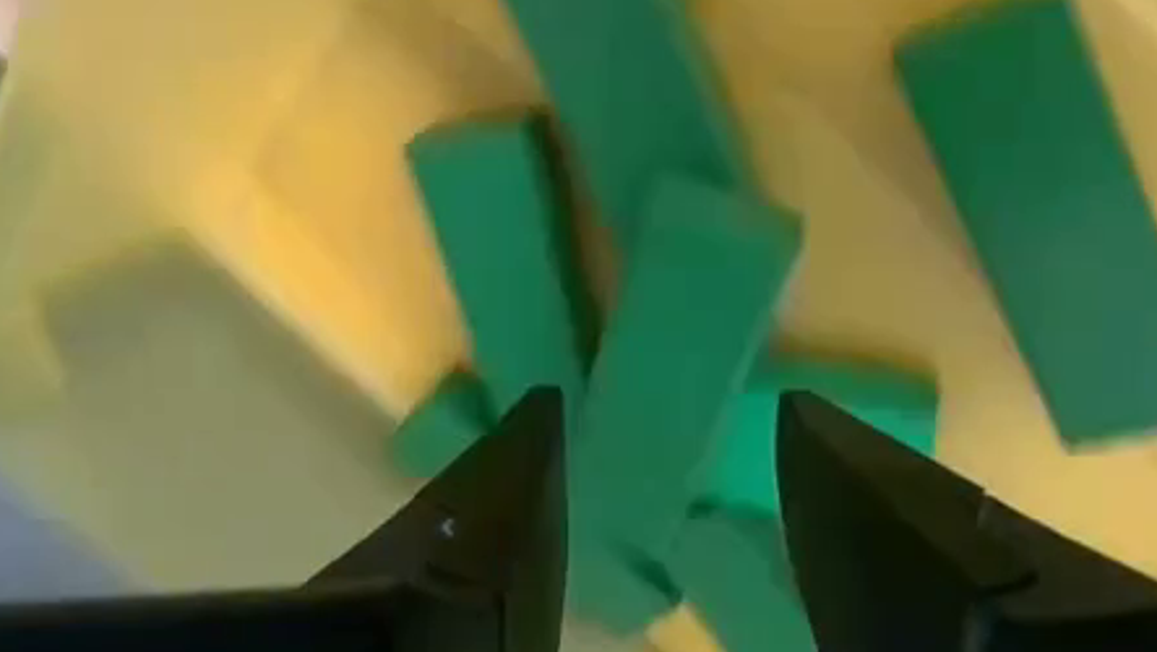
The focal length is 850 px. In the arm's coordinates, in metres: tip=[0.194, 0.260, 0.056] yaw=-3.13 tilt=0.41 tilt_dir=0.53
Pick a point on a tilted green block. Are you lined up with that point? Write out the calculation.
Tilted green block: at (668, 371)
Going straight down, the gripper lands at: (753, 304)
Offset right in the picture ≈ -0.013 m
Offset up in the picture ≈ -0.017 m
Picture right, in the arm's axes = (cos(yaw), sin(yaw)) = (cos(-3.13), sin(-3.13)) = (-1.000, -0.012)
Picture up, in the arm's axes = (-sin(yaw), cos(yaw)) = (0.012, -1.000)
Move = offset right · picture right + offset up · picture up = -0.013 · (-1.000, -0.012) + (-0.017) · (0.012, -1.000) = (0.013, 0.017) m
New position = tip + move = (0.194, 0.260) + (0.013, 0.017) = (0.207, 0.277) m
Length of the move = √(0.013² + 0.017²) = 0.021 m
Lined up (within 0.02 m)? 0.021 ≥ 0.02, so no
